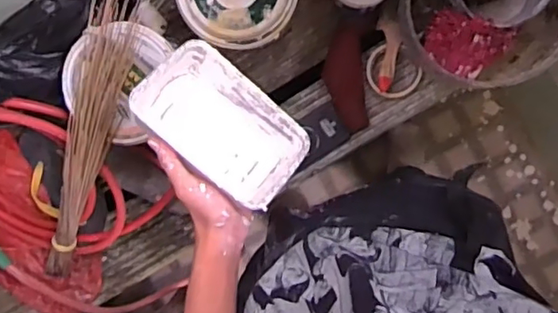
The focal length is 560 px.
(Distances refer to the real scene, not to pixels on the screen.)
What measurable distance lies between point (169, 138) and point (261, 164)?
10.4 centimetres

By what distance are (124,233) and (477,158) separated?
3.169 ft

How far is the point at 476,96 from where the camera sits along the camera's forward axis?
1537 mm

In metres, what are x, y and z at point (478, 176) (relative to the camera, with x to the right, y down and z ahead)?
(0.553, 0.056, 1.554)

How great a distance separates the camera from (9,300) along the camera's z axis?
109.0 centimetres

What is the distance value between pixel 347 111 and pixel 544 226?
85.8 cm

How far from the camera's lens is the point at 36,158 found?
1.067 meters

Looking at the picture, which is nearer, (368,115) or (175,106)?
(175,106)

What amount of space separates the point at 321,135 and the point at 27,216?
59.2cm

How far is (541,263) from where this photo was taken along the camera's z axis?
60.36 inches

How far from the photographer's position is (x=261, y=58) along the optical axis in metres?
1.023

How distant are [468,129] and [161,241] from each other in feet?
2.975

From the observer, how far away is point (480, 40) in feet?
2.822

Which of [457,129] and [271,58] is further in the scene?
[457,129]

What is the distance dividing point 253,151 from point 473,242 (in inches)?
9.62

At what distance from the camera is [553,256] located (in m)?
1.528

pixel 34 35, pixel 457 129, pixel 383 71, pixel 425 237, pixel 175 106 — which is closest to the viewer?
pixel 425 237

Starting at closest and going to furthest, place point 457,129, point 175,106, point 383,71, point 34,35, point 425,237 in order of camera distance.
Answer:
point 425,237, point 175,106, point 34,35, point 383,71, point 457,129

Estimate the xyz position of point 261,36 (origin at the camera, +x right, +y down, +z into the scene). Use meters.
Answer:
(-0.027, -0.179, 0.837)

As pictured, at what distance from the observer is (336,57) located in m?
0.973

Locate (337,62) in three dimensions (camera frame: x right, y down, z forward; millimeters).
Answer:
(102, -164, 975)

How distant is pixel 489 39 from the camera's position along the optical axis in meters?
0.854

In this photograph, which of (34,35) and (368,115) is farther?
(368,115)
